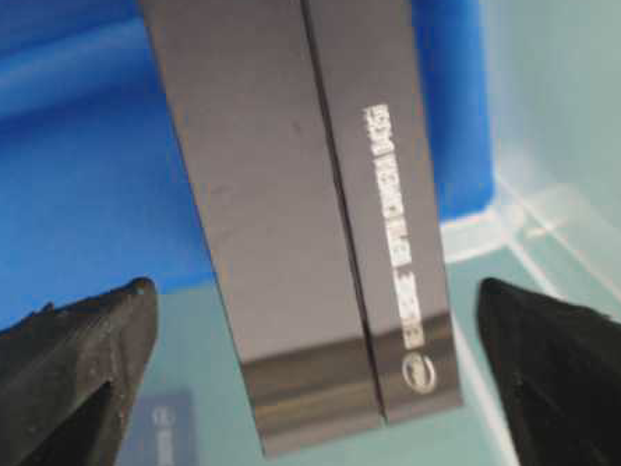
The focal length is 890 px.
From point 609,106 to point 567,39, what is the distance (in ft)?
0.096

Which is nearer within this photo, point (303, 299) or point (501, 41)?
point (303, 299)

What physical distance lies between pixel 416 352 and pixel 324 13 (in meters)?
0.085

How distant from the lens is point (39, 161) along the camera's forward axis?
27.4cm

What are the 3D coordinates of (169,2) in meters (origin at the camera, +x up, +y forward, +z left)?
(0.044, 0.172, 0.027)

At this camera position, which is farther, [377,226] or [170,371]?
[170,371]

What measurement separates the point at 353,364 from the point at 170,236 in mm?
100

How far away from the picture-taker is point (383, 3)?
7.05 inches

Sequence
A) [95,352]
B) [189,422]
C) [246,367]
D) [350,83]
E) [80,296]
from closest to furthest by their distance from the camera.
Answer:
[95,352] → [350,83] → [246,367] → [80,296] → [189,422]

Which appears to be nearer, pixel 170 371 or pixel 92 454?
pixel 92 454

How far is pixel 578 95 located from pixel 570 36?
0.017 meters

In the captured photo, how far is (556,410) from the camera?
0.135 m

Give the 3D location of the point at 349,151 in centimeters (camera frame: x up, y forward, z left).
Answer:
(1.7, 19.1, -0.8)

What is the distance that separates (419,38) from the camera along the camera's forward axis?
0.276 m

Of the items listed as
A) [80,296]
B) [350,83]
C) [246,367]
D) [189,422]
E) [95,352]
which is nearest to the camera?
[95,352]

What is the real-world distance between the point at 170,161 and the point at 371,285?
101mm

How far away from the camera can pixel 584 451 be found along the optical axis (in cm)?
13.2

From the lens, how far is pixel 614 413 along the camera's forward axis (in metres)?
0.102

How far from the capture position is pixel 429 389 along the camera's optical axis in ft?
0.725

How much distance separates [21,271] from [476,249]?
0.497ft

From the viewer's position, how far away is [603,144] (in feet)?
0.790

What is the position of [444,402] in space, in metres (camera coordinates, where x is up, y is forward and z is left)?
(-0.043, 0.223, -0.034)

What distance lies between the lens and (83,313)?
0.138m
